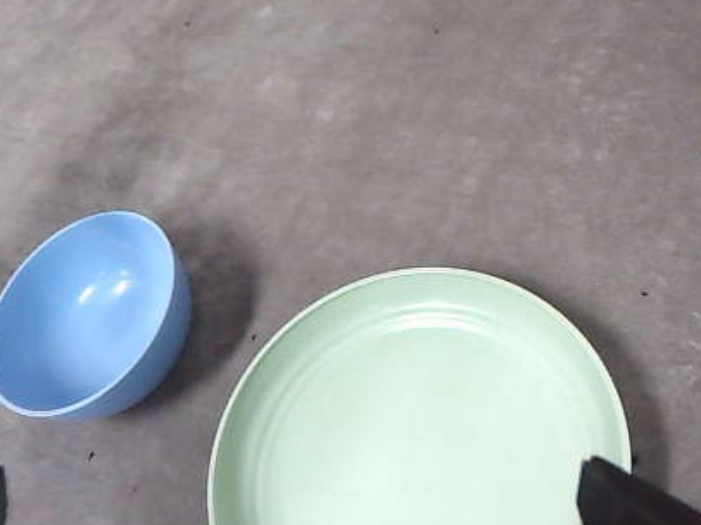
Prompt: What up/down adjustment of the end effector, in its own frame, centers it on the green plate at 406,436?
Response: down by 13.1 centimeters

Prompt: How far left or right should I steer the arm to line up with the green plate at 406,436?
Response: right by 5.6 centimeters

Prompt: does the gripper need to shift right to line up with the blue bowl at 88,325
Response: no

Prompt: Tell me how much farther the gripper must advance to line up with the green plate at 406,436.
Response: 22.8 centimeters

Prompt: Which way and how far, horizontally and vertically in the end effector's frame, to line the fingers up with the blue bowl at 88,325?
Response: left by 13.3 centimeters; down by 13.0 centimeters

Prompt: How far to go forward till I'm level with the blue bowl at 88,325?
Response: 36.3 centimeters

